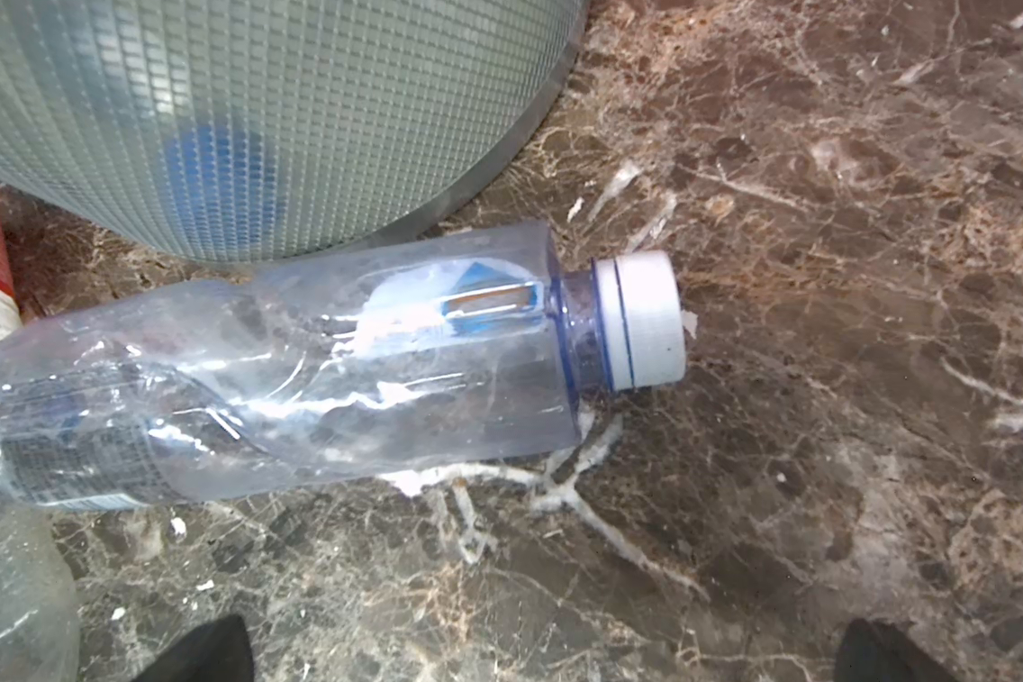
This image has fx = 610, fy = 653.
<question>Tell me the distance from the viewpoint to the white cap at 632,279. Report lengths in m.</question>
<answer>Close to 0.143 meters.</answer>
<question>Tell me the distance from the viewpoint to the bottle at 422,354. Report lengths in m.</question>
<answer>Close to 0.137 meters.</answer>
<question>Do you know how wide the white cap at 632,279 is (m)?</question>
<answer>Best guess: 0.018 meters.</answer>
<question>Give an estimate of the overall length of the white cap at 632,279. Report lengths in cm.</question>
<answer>close to 3.0 centimeters</answer>
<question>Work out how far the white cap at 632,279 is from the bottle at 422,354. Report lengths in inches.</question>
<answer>About 2.0 inches, straight-line.</answer>
